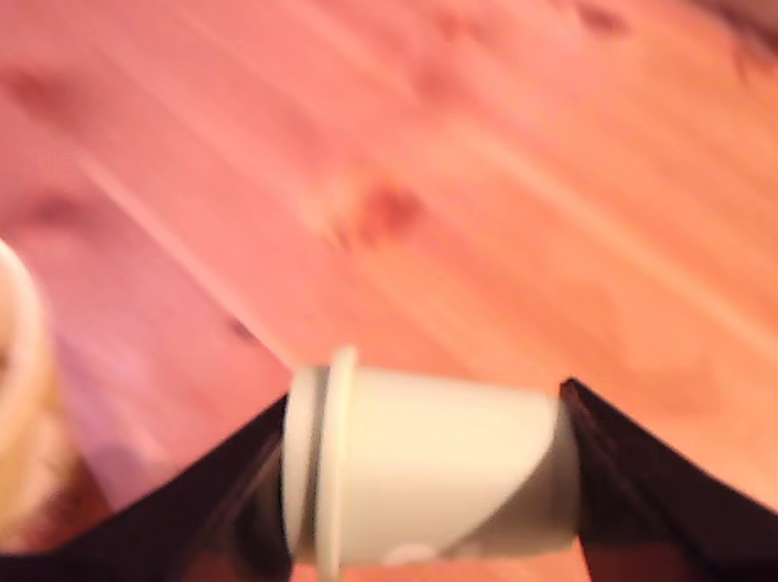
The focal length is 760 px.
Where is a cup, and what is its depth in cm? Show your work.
Position in the image: (405, 468)
Edge pixels: (283, 476), (571, 431)
Size in pixels = √((571 - 283)² + (476 - 431)²) = 291 px
Physical size ≈ 4.3 cm
Distance from the camera = focal length · physical size / size in pixels = 760 · 4.3 / 291 = 11.2 cm
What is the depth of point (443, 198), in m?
0.317
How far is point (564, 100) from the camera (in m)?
0.368
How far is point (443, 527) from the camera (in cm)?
11.0
